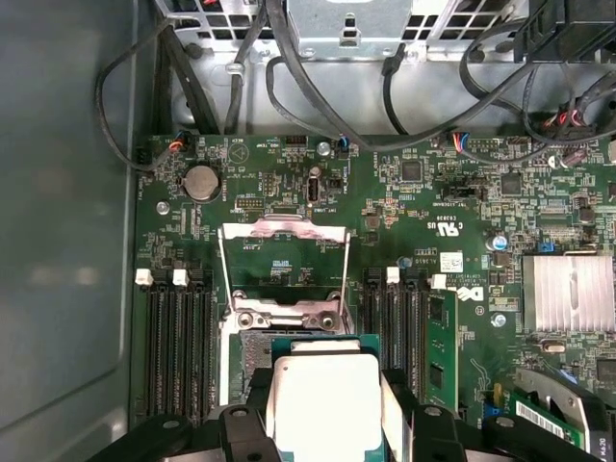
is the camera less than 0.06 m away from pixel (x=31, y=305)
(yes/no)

No

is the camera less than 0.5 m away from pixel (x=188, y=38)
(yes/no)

Yes

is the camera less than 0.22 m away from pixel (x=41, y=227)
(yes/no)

Yes

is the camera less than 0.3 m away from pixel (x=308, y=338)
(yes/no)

Yes

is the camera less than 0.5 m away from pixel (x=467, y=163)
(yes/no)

Yes

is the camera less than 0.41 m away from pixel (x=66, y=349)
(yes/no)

Yes

